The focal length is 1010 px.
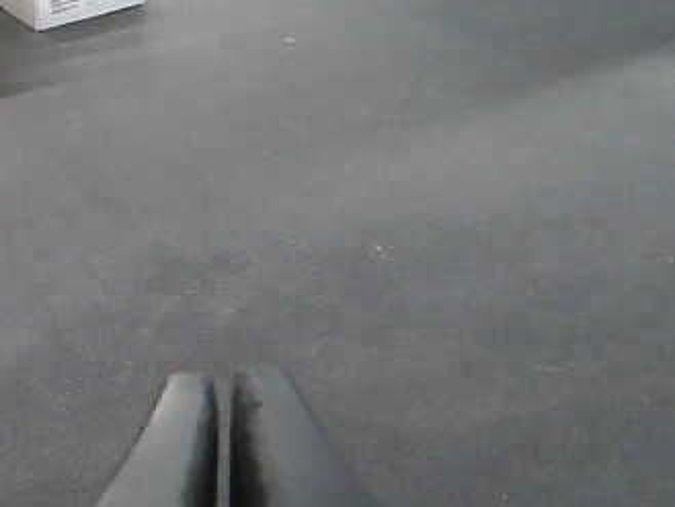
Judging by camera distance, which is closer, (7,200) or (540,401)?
(540,401)

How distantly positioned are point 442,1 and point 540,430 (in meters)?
0.70

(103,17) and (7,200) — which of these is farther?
(103,17)

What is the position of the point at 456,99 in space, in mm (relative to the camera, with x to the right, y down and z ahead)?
(103, -134, 892)

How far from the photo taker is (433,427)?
533 mm

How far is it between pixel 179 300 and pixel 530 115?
1.213 feet

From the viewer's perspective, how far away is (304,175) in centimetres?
77.8

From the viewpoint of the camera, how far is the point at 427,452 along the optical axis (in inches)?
20.39

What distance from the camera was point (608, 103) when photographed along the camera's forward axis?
87.4cm

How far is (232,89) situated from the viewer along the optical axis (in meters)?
0.93

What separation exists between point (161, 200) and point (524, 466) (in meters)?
0.35

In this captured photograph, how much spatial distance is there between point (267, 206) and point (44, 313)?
0.615 feet

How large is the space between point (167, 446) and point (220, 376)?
18.73 inches

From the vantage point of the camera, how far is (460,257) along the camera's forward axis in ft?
2.21

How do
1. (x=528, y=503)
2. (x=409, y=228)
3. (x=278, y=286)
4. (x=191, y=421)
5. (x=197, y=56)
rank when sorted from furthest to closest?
(x=197, y=56) → (x=409, y=228) → (x=278, y=286) → (x=528, y=503) → (x=191, y=421)

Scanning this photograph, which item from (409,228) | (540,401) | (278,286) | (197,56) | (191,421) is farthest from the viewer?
(197,56)

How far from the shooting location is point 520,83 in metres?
0.92

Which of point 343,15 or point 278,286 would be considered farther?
point 343,15

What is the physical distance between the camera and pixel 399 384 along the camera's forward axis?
56.2 centimetres

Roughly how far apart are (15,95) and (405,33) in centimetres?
39.6

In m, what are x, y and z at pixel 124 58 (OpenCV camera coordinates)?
(-0.215, -0.198, 1.003)

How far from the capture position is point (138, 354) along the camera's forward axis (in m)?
0.59

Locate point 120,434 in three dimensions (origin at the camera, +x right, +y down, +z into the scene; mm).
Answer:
(-114, 95, 529)
